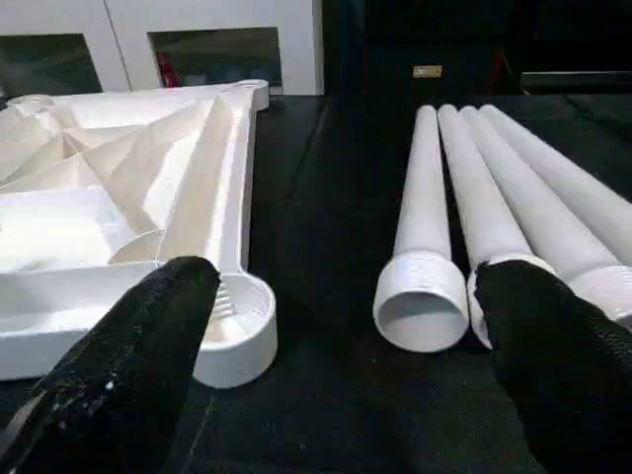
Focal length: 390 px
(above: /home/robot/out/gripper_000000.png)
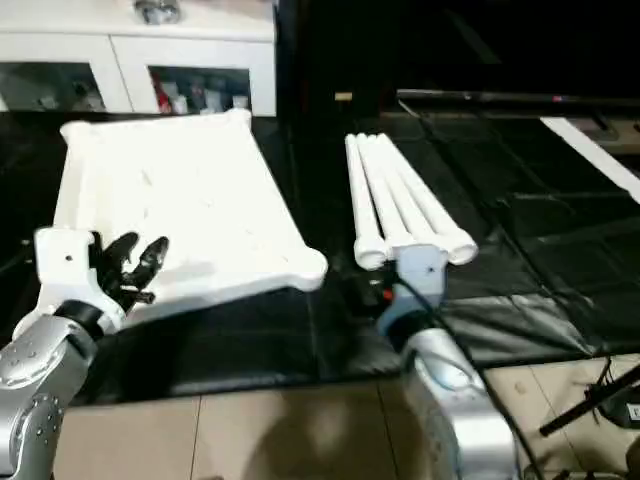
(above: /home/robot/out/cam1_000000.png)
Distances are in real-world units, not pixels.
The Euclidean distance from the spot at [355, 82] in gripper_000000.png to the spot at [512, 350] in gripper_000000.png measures 96.9 centimeters.
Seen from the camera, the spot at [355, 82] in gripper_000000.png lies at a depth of 95.2 centimeters.
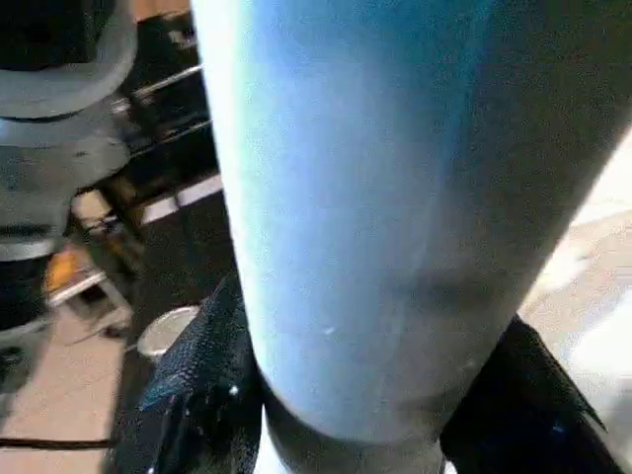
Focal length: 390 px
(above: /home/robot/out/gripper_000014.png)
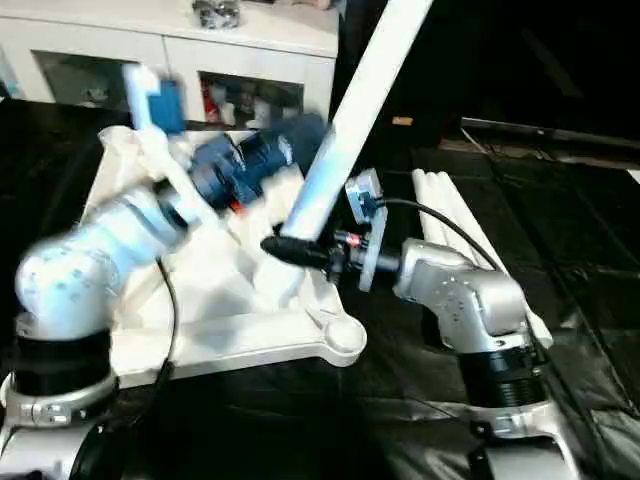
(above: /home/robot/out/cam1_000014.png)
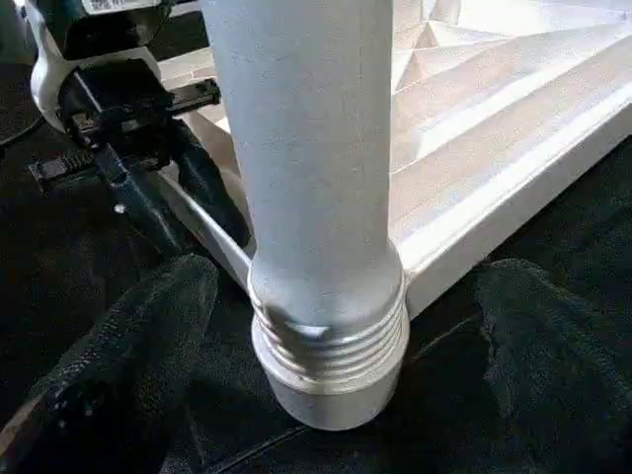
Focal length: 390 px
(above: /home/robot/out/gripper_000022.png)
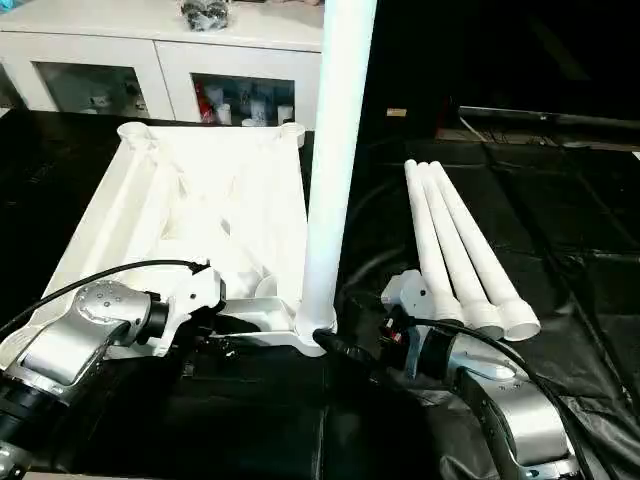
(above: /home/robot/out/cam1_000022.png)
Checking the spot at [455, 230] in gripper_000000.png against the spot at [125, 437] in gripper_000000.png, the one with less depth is the spot at [125, 437] in gripper_000000.png.
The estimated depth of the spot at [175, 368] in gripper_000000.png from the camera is 7.5 centimeters.
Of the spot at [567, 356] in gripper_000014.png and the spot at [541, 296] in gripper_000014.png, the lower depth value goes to the spot at [567, 356] in gripper_000014.png.
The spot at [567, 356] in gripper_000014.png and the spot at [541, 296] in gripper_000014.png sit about 6.1 centimeters from each other.
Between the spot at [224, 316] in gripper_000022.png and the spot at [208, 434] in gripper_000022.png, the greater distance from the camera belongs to the spot at [224, 316] in gripper_000022.png.
